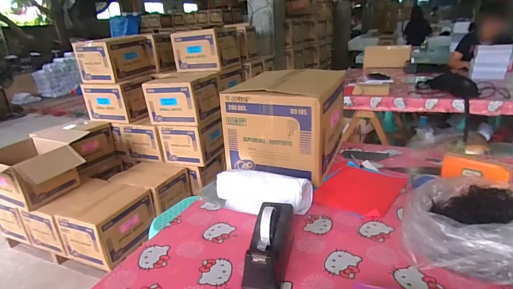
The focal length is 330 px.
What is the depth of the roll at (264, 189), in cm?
92.2
